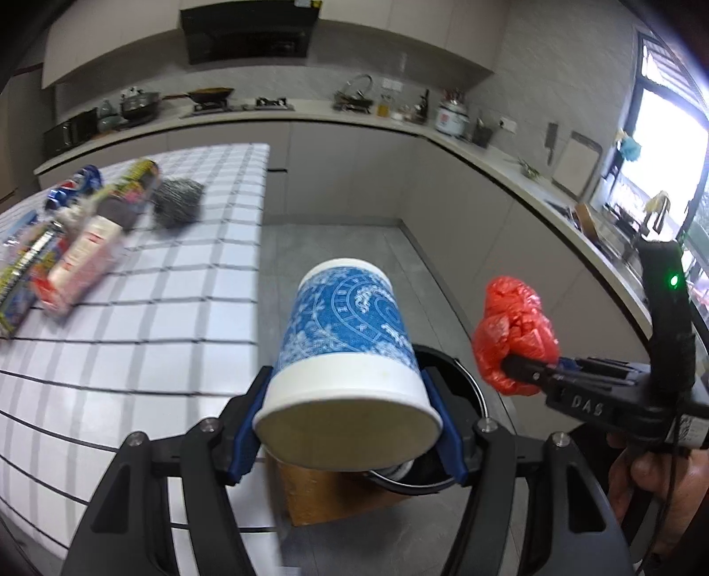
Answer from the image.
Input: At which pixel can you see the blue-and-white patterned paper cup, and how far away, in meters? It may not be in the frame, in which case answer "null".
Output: (x=350, y=359), 0.077 m
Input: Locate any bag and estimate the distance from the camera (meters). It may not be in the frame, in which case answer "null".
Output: (x=514, y=337), 0.168 m
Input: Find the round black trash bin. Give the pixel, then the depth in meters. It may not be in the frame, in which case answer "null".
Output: (x=461, y=377), 0.413 m
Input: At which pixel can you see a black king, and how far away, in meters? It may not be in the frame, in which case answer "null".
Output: null
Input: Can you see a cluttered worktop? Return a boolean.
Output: true
